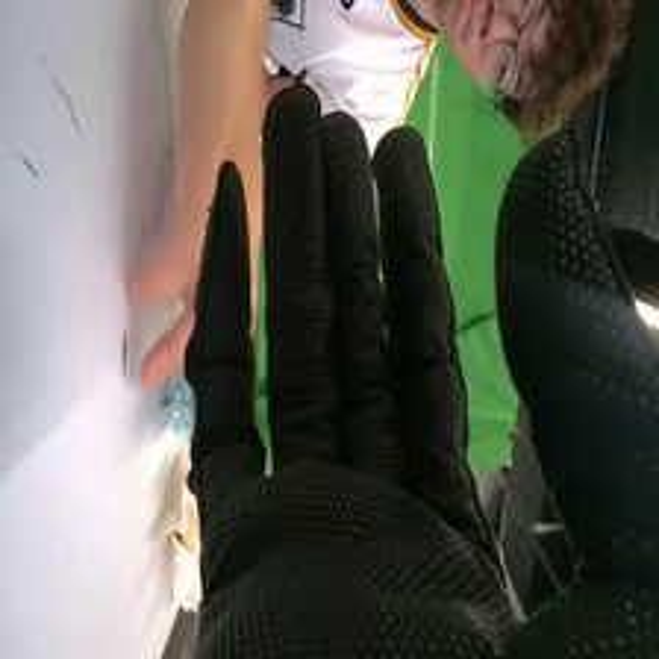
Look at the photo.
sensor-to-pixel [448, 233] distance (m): 1.7
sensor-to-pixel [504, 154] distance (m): 1.6
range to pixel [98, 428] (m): 0.2
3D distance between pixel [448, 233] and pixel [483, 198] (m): 0.2
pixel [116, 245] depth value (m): 0.2
